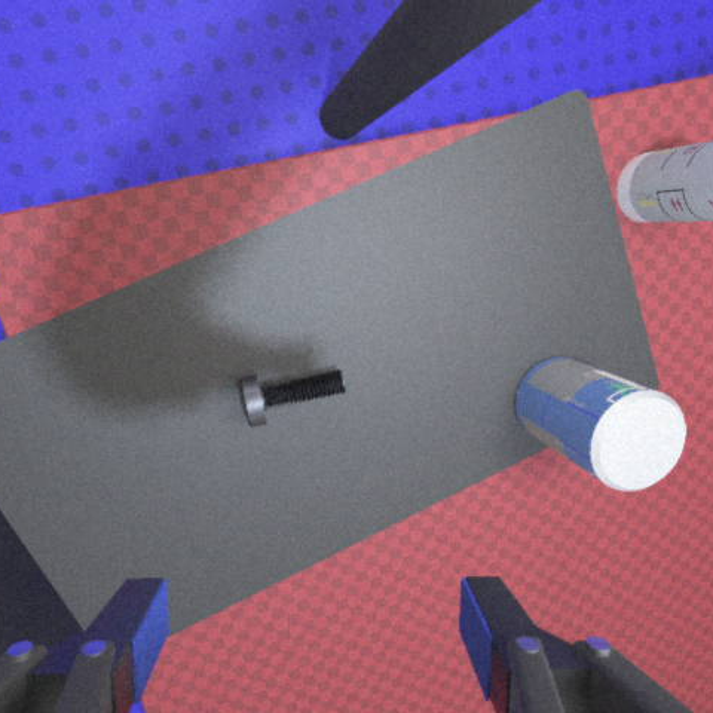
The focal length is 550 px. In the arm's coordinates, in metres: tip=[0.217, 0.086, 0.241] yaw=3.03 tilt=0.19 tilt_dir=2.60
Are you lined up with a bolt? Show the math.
Bolt: pixel (287, 392)
Where the gripper would land: (256, 359)
Offset right in the image ≈ 0.020 m
Offset up in the image ≈ -0.020 m
Image right, in the arm's axes = (cos(yaw), sin(yaw)) = (cos(3.03), sin(3.03)) = (-0.994, 0.111)
Image up, in the arm's axes = (-sin(yaw), cos(yaw)) = (-0.111, -0.994)
Move = offset right × image right + offset up × image up = 0.020 × (-0.994, 0.111) + (-0.020) × (-0.111, -0.994) = (-0.018, 0.022) m
Goal = tip + move = (0.217, 0.086) + (-0.018, 0.022) = (0.199, 0.108) m
Length of the move = √((-0.018)² + 0.022²) = 0.028 m
Lined up (within 0.02 m)? 0.028 ≥ 0.02, so no
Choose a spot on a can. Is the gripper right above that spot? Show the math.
Can: pixel (602, 422)
Where the gripper would land: (256, 359)
Offset right in the image ≈ 0.224 m
Offset up in the image ≈ -0.025 m
Image right, in the arm's axes = (cos(yaw), sin(yaw)) = (cos(3.03), sin(3.03)) = (-0.994, 0.111)
Image up, in the arm's axes = (-sin(yaw), cos(yaw)) = (-0.111, -0.994)
Move = offset right × image right + offset up × image up = 0.224 × (-0.994, 0.111) + (-0.025) × (-0.111, -0.994) = (-0.220, 0.050) m
Goal = tip + move = (0.217, 0.086) + (-0.220, 0.050) = (-0.003, 0.136) m
Length of the move = √((-0.220)² + 0.050²) = 0.226 m
Lined up (within 0.02 m)? 0.226 ≥ 0.02, so no
